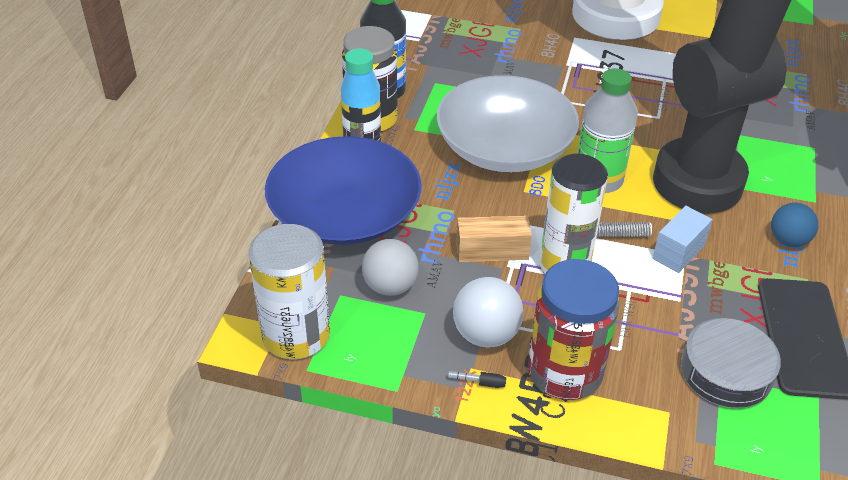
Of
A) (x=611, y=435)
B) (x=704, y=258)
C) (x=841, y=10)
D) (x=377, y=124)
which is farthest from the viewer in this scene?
(x=841, y=10)

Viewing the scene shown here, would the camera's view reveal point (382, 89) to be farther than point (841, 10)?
No

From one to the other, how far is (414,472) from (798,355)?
1029 mm

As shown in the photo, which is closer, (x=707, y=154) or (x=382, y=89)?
(x=707, y=154)

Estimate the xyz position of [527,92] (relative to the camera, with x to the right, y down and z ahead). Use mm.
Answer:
(125, -178, 1202)

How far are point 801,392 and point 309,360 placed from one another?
45.8 cm

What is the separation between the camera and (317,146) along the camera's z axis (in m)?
1.114

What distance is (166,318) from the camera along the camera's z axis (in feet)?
6.916

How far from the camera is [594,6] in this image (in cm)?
133.3

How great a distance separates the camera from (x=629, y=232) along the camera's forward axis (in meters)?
1.054

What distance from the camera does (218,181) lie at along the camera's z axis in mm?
2421

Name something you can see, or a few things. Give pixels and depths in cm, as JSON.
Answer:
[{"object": "ball", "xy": [390, 267], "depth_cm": 96.5}, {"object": "bottle", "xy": [610, 126], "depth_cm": 105.2}]

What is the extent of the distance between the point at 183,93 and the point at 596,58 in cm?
162.7

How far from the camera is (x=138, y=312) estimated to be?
2.119 metres

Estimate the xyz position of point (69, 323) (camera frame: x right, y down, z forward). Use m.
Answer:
(-0.746, 0.176, 2.094)

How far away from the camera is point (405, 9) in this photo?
1386 mm

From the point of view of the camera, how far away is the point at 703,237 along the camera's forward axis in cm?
104.0

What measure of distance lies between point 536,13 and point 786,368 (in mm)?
652
